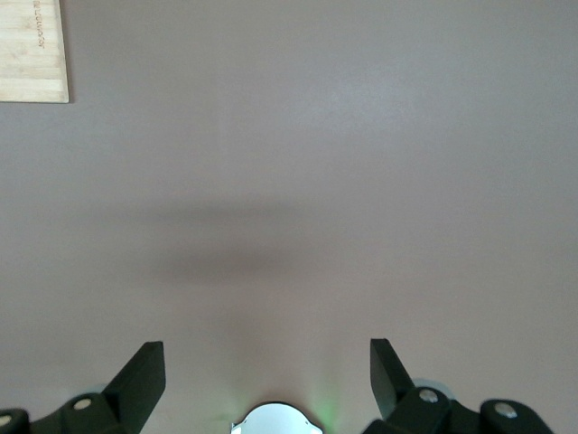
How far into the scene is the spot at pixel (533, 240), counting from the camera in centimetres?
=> around 61.5 centimeters
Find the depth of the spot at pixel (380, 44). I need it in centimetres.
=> around 56.2 centimeters
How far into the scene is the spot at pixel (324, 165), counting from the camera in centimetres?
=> around 60.6 centimeters
